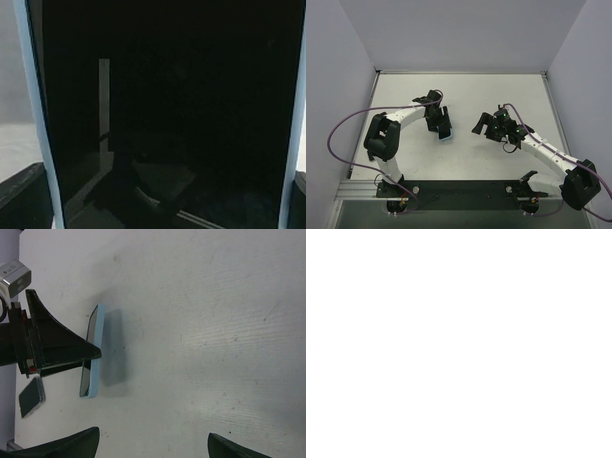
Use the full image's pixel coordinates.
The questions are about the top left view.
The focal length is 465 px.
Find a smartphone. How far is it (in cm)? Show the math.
Position in the image: (170, 107)
Opposite edges: (32, 103), (304, 103)
Apparent size = 304 - 32 = 272 px
Real size ≈ 7.4 cm
Distance from the camera = focal length × real size / apparent size = 465 × 7.4 / 272 = 12.7 cm
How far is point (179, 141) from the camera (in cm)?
12.9
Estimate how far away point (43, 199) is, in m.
0.134
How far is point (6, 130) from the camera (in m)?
0.161
